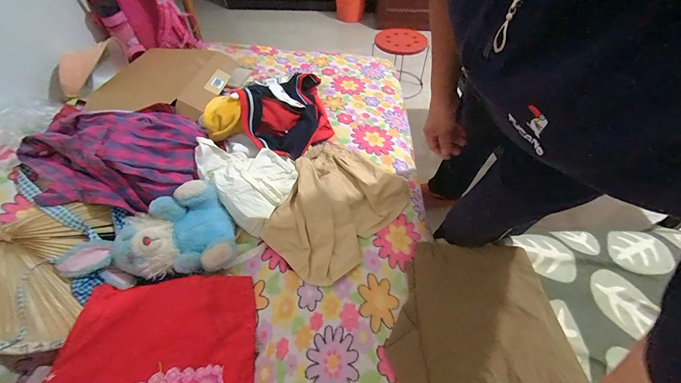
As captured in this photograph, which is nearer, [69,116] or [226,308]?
[226,308]

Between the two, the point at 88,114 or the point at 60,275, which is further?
the point at 88,114

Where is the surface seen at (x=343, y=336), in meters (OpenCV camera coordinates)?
(0.005, 0.279, 0.574)

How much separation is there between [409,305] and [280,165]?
17.02 inches

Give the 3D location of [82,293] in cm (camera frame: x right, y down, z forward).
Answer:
(-49.8, 19.7, 57.6)

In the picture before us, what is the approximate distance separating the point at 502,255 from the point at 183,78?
1.251 metres

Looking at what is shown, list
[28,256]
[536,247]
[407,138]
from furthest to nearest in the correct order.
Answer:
[407,138], [536,247], [28,256]

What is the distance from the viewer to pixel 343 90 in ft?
3.779

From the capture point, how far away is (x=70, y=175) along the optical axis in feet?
2.066

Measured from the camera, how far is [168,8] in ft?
3.629

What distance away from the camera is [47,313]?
20.97 inches

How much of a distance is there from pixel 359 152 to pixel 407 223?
28.4 cm

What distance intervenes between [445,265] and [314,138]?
0.512 m

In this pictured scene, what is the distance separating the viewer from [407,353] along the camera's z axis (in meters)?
0.543

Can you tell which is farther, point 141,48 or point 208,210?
point 141,48

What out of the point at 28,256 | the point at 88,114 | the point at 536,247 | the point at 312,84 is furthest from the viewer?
the point at 312,84

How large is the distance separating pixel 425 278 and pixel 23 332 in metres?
0.724

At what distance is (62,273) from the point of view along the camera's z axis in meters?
0.570

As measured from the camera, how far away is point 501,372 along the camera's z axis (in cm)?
51.1

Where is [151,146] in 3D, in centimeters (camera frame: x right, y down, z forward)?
(-40.9, -9.8, 64.7)

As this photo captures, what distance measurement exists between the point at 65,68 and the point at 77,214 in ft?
1.603

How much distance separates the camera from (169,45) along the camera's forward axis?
113.7cm

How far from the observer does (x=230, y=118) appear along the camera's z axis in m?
0.769
